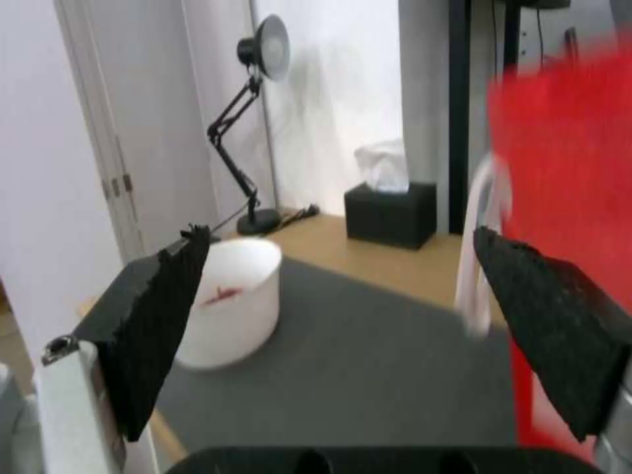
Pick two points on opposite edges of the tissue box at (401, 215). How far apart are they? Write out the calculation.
Physical size ≈ 22.4 cm
Edges: (346, 215), (436, 215)
Size in the image = 436 − 346 = 90 px
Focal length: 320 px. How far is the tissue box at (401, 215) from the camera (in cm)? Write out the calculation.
Distance = focal length × physical size / size in the image = 320 × 22.4 / 90 = 79.6 cm
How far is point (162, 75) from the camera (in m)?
1.209
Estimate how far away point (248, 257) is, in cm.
65.7
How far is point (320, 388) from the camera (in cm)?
46.2
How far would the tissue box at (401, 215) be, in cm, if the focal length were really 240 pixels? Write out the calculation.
Distance = focal length × physical size / size in the image = 240 × 22.4 / 90 = 59.7 cm
